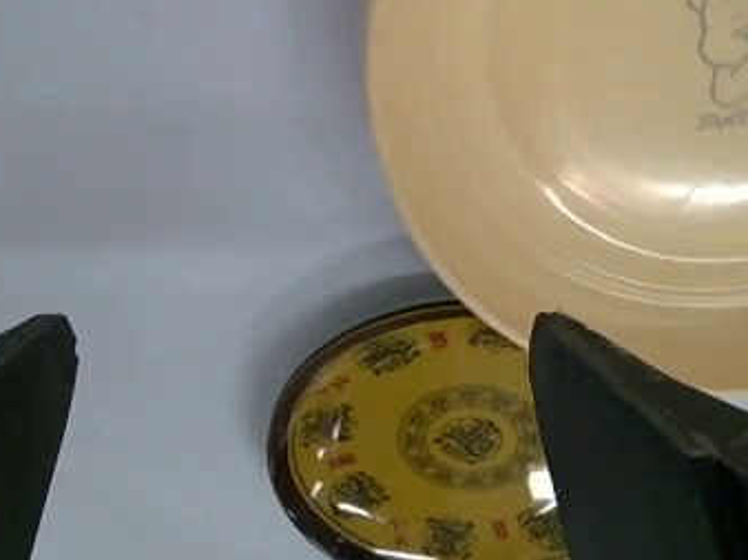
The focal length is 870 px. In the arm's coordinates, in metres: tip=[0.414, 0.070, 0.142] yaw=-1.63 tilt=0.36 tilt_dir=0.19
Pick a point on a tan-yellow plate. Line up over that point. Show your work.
Tan-yellow plate: at (722, 25)
Spot straight below the gripper: (349, 72)
Error right in the image ~ 0.102 m
Error up in the image ~ 0.019 m
Image right, in the arm's axes = (cos(yaw), sin(yaw)) = (cos(-1.63), sin(-1.63)) = (-0.059, -0.998)
Image up, in the arm's axes = (-sin(yaw), cos(yaw)) = (0.998, -0.059)
Move = error right * image right + error up * image up = 0.102 * (-0.059, -0.998) + 0.019 * (0.998, -0.059) = (0.013, -0.103) m
New position = tip + move = (0.414, 0.070) + (0.013, -0.103) = (0.427, -0.033) m
Length of the move = sqrt(0.013**2 + (-0.103)**2) = 0.104 m
Already lined up (within 0.02 m)? 0.104 >= 0.02, so no
